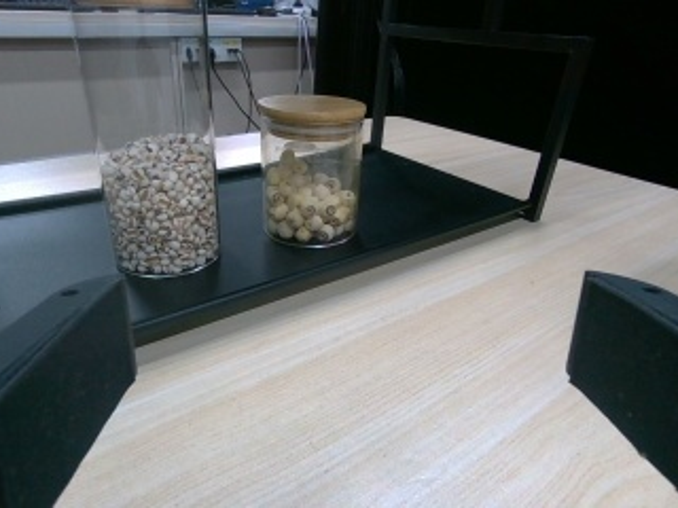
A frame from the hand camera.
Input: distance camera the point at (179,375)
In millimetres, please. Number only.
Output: 198
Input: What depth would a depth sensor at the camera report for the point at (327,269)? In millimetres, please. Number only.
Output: 269
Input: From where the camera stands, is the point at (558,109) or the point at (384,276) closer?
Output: point at (384,276)
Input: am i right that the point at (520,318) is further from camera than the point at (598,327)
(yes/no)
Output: Yes
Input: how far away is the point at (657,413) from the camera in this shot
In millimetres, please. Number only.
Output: 77
